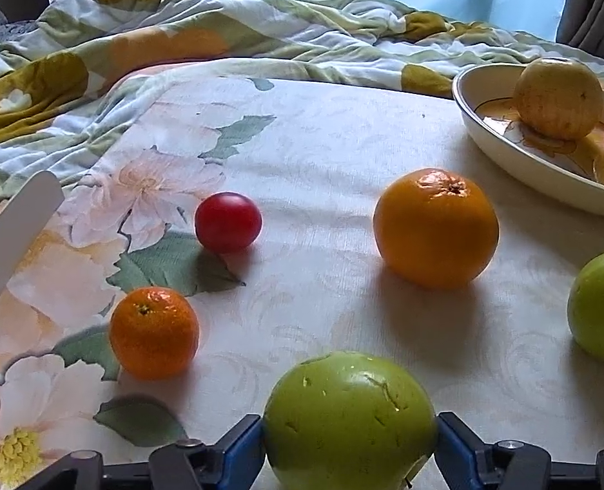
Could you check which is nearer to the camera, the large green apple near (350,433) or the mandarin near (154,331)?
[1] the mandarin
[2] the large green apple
[2]

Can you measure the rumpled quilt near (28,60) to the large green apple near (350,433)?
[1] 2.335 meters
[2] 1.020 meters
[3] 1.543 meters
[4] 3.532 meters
[2]

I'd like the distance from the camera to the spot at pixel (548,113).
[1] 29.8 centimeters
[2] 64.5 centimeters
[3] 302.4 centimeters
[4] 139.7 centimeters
[1]

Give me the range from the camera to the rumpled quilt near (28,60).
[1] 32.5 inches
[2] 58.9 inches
[1]

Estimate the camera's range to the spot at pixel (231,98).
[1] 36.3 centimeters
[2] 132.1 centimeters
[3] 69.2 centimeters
[1]

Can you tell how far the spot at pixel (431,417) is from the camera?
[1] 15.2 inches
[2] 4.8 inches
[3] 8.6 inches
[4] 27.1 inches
[2]

